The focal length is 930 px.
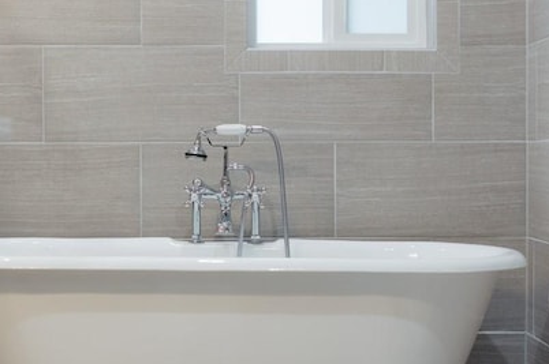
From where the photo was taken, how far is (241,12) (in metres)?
3.19

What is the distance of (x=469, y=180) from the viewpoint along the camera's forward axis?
3219 mm

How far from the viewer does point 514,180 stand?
3.22 metres

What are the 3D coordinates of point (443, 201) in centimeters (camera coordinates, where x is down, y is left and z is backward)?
(7, -58, -320)

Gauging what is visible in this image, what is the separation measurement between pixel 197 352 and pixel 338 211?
0.91 meters

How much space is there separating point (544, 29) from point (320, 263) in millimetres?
1244

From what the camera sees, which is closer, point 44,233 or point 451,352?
point 451,352

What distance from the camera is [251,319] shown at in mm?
2450

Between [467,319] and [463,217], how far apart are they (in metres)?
0.76

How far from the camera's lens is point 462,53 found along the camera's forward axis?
10.6 ft

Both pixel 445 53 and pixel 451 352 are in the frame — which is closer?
pixel 451 352

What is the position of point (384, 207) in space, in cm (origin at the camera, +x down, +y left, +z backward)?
(9, -38, -320)

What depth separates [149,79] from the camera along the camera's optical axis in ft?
10.4

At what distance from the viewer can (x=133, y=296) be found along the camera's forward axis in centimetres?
245

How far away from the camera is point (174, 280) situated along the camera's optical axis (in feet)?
7.97

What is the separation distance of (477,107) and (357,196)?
0.52m

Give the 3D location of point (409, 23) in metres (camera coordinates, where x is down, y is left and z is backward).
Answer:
(-0.57, -0.48, -3.37)

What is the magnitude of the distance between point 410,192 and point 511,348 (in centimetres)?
64

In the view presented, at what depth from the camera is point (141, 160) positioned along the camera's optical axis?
3171 millimetres

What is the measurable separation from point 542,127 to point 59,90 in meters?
1.62

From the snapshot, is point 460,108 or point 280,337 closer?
point 280,337
